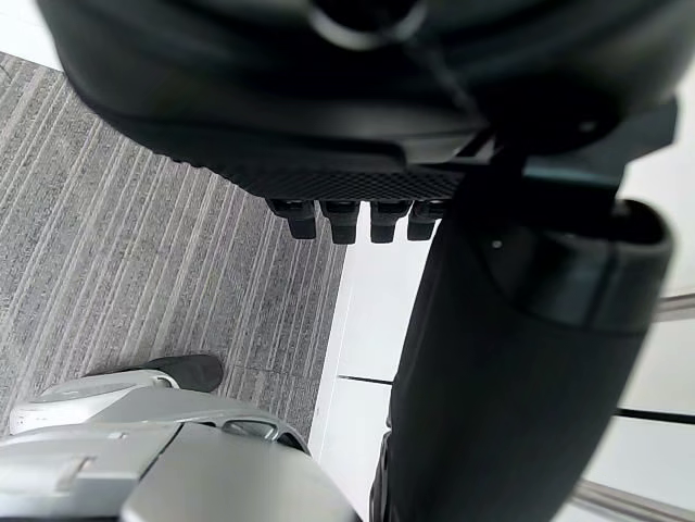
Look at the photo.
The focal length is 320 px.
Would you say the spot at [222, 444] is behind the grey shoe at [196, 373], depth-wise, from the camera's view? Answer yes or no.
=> no
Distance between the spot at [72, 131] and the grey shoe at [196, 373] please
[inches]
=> Somewhere around 17.9 in.
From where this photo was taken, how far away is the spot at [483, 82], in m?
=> The spot at [483, 82] sits about 0.044 m away.
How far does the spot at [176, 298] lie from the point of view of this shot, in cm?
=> I'd say 53.8 cm.
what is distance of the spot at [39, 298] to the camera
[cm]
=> Roughly 48.3 cm.
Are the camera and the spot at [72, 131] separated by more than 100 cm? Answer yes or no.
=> no
